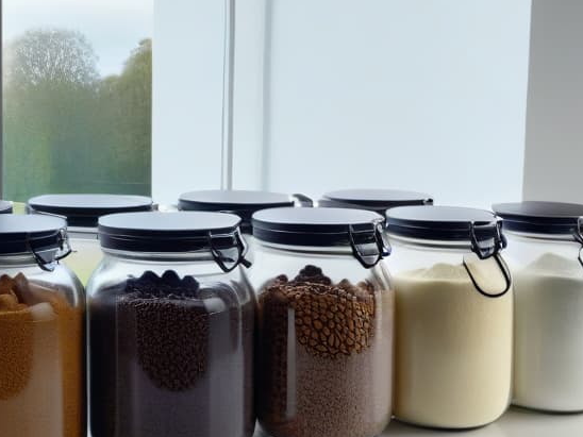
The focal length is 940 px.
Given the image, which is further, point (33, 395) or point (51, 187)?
point (51, 187)

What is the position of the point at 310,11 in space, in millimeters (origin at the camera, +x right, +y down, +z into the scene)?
(39, -437, 1997)

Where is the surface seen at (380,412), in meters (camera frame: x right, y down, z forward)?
(0.09, 0.19, 0.91)

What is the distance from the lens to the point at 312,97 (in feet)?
6.58

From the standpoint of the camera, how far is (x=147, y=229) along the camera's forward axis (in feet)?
2.59

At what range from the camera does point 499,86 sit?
1.47 metres

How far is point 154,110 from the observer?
6.90ft

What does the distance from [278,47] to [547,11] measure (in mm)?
818

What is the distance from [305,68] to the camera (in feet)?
6.61

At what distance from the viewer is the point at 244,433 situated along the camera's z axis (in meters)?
0.85

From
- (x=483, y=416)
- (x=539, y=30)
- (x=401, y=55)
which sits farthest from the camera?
(x=401, y=55)

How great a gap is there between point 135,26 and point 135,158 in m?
0.28

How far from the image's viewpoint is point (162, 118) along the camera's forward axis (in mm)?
2126

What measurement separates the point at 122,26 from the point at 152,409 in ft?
4.35

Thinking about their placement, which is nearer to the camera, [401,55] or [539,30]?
[539,30]

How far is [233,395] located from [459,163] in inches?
33.2

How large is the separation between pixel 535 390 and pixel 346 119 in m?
0.97

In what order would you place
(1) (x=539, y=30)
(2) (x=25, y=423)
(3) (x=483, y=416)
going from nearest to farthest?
(2) (x=25, y=423), (3) (x=483, y=416), (1) (x=539, y=30)

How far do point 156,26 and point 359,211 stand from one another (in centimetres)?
129

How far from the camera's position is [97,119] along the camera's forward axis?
1907 millimetres

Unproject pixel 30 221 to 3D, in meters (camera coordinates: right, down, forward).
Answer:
(-0.23, 0.00, 0.82)

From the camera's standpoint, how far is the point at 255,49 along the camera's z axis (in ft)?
7.10

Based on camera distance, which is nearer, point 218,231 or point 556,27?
point 218,231
